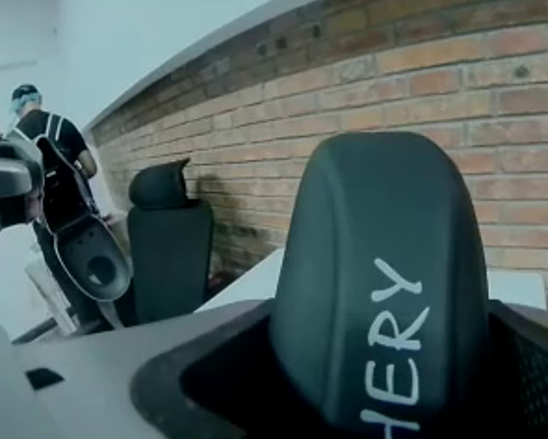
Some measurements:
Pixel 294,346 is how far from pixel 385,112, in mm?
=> Just about 597 millimeters.
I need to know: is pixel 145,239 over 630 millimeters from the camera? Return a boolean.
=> true
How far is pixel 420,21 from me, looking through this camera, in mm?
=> Pixel 420,21 sits about 415 millimeters away.
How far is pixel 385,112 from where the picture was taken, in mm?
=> Estimated at 558 millimeters.
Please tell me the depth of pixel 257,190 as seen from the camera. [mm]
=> Estimated at 998 millimeters.
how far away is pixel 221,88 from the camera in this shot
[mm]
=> Around 921 millimeters.
